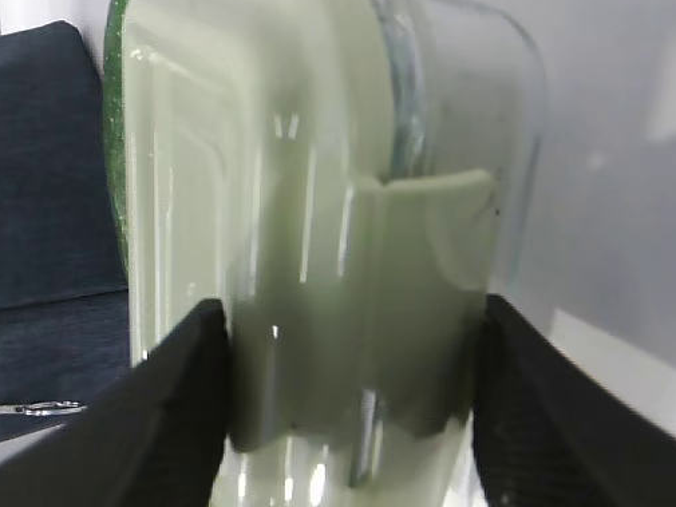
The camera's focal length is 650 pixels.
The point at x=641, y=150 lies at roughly 11.2 cm from the camera.
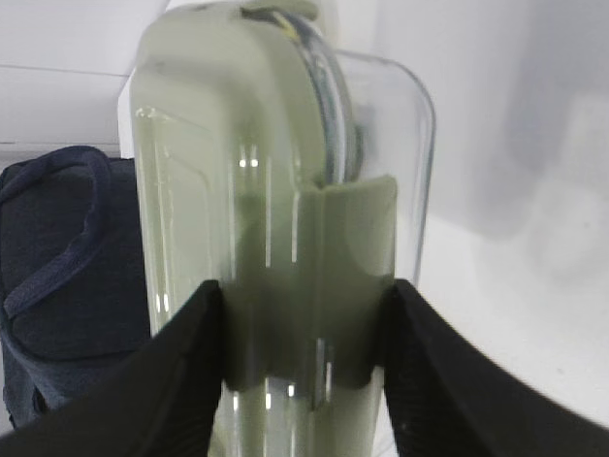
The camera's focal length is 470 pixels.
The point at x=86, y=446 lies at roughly 5.9 cm from the camera.
